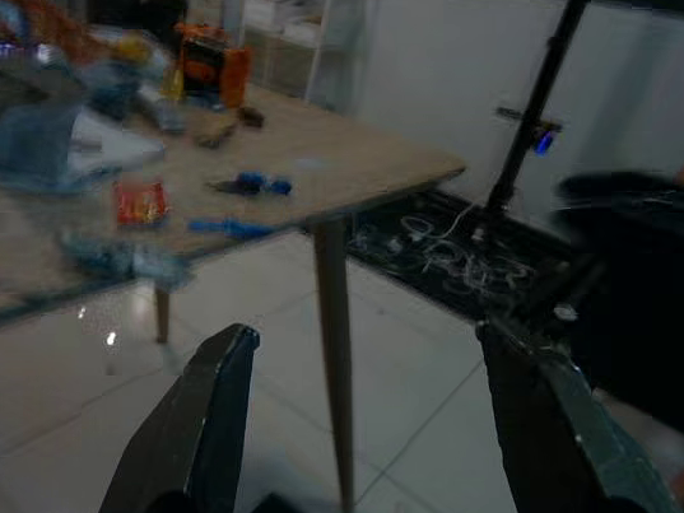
From where the picture was taken, the point at x=424, y=512 is about forty-one inches away.
The camera is separated from the point at x=645, y=456 by three inches.
From the lens, the point at x=261, y=103 is about thirty-three inches away.
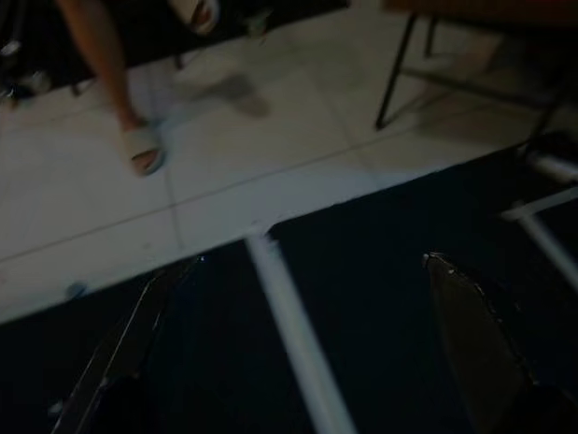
From where the picture was taken, the point at x=316, y=201 is about thirty-eight inches away.
The camera is separated from the point at x=330, y=420 by twenty-seven inches.
From the lens, the point at x=504, y=375 is about three inches away.
